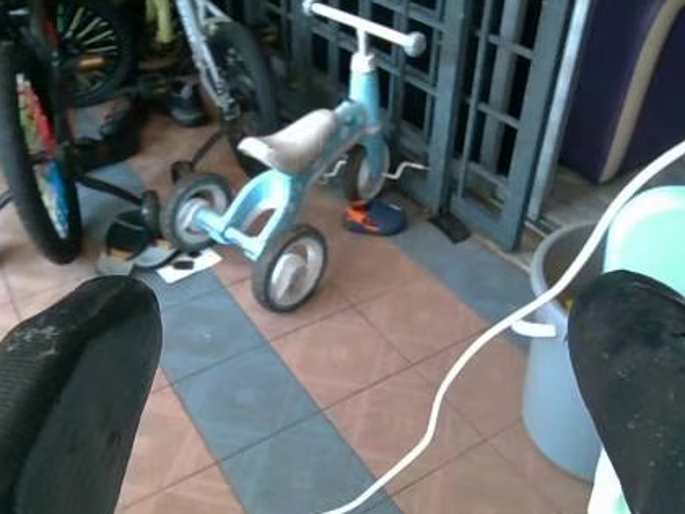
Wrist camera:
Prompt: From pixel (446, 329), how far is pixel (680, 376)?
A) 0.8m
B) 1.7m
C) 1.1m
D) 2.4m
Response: C

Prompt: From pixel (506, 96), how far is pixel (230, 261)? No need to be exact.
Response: 0.6m

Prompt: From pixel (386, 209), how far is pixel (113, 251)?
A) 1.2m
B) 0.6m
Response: B

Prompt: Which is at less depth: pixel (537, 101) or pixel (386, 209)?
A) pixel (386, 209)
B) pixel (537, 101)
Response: B

